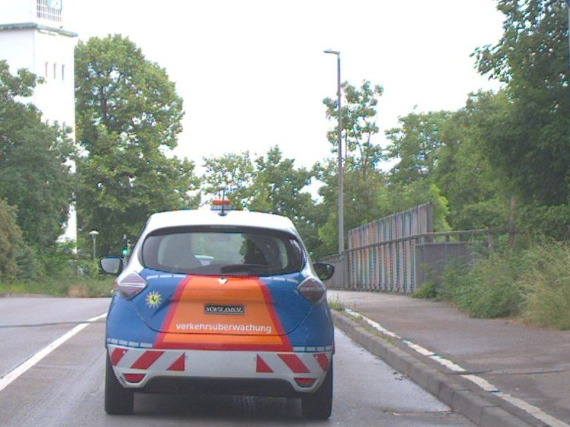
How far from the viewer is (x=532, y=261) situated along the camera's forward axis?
36.8m

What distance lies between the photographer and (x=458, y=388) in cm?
2167

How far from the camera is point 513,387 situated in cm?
2058

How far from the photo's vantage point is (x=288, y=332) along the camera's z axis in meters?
17.7

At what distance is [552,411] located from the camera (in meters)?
17.8

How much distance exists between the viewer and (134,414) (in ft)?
58.6

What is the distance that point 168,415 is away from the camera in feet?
58.5

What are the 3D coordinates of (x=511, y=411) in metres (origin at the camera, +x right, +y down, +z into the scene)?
(1.63, 1.42, 18.12)

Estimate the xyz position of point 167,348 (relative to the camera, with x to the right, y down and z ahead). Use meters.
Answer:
(-0.82, 0.94, 17.59)

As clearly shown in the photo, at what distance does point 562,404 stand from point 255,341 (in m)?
2.44

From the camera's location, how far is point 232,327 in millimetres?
17624

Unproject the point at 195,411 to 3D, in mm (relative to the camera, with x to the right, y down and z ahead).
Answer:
(-682, 1502, 19175)

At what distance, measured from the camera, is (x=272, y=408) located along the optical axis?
58.0 ft
